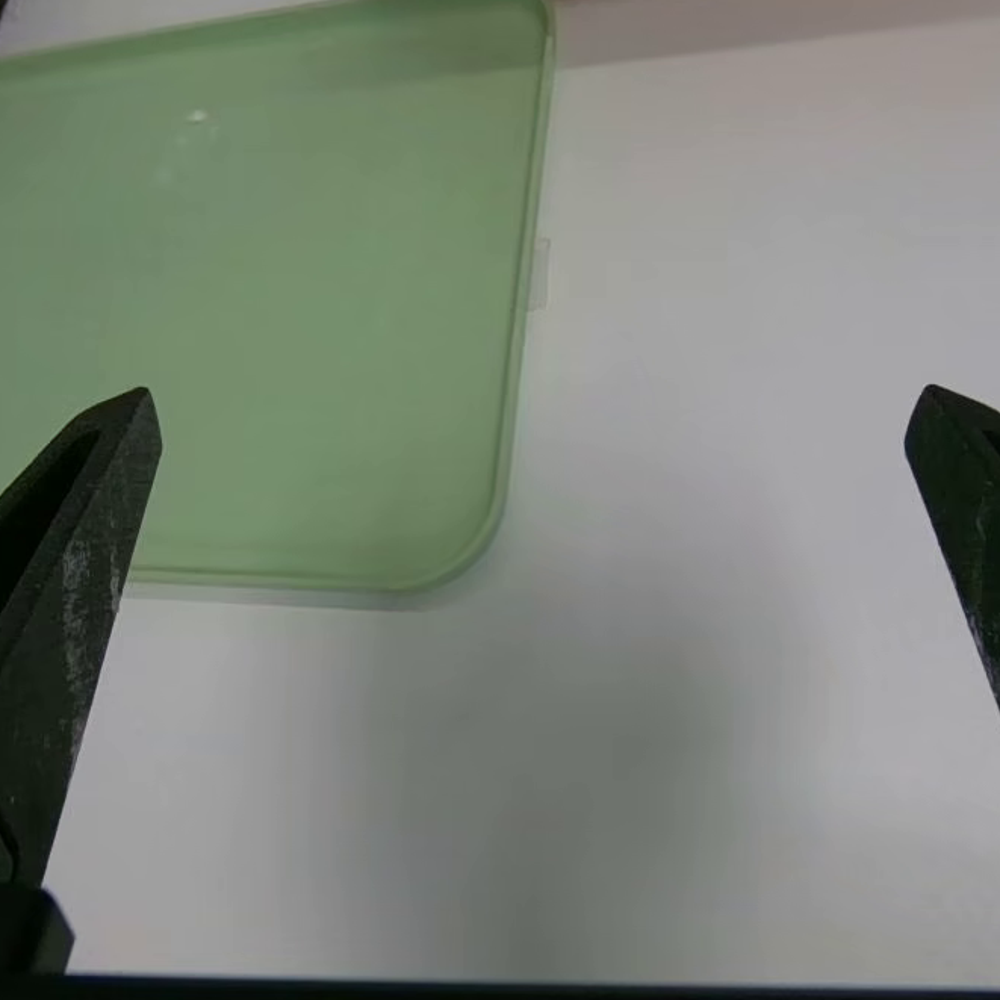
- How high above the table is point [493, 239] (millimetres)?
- Its height is 0mm.
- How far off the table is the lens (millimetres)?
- It's 292mm up.
